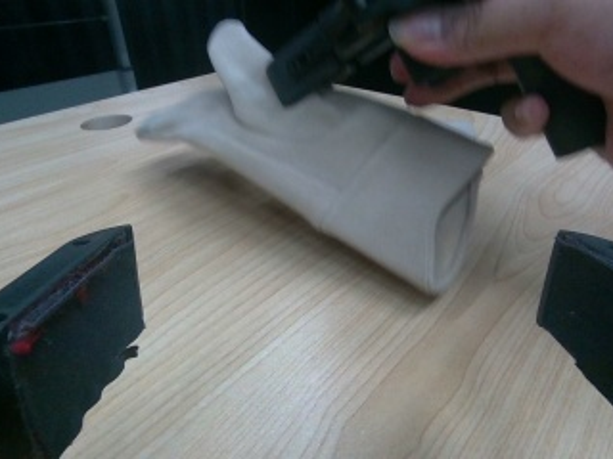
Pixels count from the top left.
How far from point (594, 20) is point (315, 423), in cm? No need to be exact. 16 cm
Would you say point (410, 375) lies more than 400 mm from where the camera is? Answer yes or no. No
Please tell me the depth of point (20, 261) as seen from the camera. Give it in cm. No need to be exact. 22 cm
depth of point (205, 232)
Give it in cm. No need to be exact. 24 cm
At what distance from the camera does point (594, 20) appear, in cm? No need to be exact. 13 cm
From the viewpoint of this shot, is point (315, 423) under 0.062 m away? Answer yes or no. No
